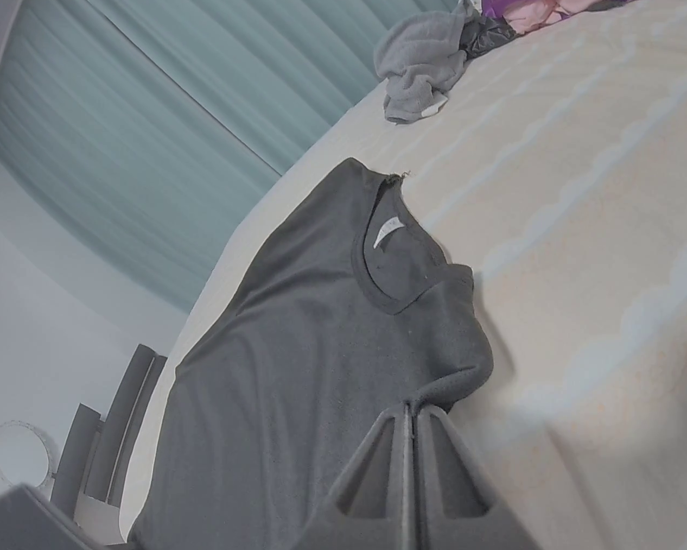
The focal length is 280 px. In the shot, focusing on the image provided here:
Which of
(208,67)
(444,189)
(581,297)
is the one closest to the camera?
(581,297)

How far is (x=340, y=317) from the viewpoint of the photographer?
0.710ft

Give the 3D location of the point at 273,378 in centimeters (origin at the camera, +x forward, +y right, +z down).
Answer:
(24.4, -6.4, 9.1)

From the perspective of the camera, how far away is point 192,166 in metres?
1.645

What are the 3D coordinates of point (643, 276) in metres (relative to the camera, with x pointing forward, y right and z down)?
(0.070, 0.115, 0.002)

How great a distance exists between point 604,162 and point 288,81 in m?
1.619

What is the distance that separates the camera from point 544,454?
7.3 centimetres

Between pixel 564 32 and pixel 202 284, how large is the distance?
258.8 cm

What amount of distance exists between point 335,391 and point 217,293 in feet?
2.207

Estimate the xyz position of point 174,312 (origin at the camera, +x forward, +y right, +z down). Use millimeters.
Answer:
(2461, -1559, 343)

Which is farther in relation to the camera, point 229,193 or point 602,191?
point 229,193

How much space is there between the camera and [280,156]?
1596mm

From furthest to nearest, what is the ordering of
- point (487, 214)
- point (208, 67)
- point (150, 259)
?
point (150, 259) > point (208, 67) > point (487, 214)

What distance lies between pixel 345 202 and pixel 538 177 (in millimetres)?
230

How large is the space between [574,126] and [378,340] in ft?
0.643

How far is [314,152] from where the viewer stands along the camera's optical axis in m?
1.000

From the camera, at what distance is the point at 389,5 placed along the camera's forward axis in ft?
3.466

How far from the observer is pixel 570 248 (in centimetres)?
10.4

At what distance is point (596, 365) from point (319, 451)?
151mm

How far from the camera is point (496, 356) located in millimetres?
109

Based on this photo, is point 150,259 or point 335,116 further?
point 150,259

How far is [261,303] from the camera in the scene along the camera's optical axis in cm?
38.0

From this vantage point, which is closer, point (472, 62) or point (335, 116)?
point (472, 62)
